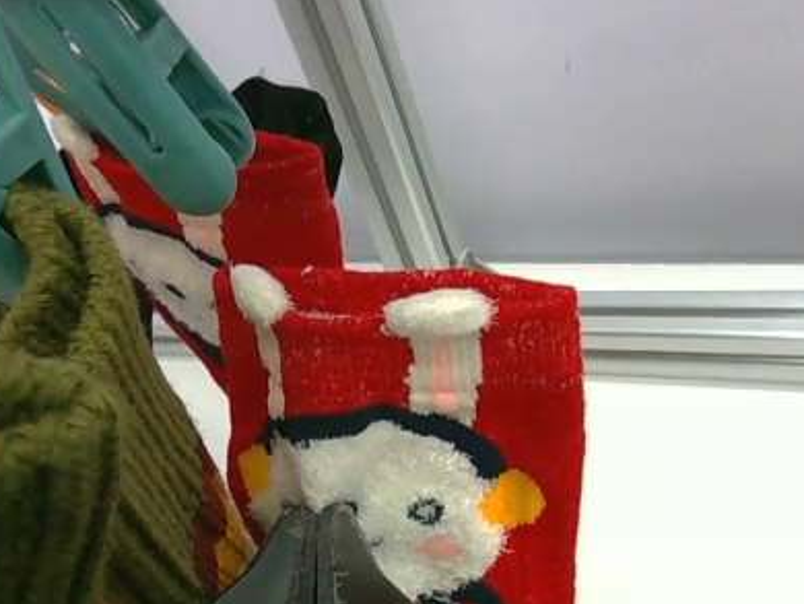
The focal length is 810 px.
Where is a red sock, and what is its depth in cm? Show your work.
Pixel: (421, 407)
Edge pixels: (230, 473), (580, 479)
Apparent size = √((580 − 230)² + (479 − 473)²) = 350 px
Physical size ≈ 6.3 cm
Depth = focal length × physical size ÷ apparent size = 810 × 6.3 ÷ 350 = 14.6 cm
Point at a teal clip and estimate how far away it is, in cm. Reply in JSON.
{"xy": [106, 52], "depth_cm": 11.7}
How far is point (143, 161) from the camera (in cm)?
13.2
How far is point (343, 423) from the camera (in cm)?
13.8
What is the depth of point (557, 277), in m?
0.58
